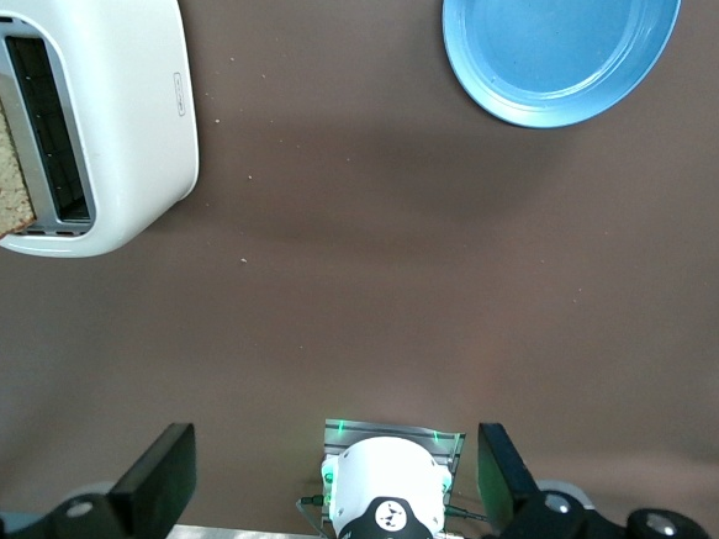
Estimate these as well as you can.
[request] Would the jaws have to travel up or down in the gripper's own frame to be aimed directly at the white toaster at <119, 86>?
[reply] Move the gripper up.
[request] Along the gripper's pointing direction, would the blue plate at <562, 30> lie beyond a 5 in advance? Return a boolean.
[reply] True
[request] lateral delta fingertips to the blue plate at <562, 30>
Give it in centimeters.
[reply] 18.4 cm right.
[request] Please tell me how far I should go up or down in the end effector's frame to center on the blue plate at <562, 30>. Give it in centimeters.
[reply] Shift 23.8 cm up.
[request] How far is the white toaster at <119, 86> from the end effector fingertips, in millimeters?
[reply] Around 294 mm to the white toaster at <119, 86>.
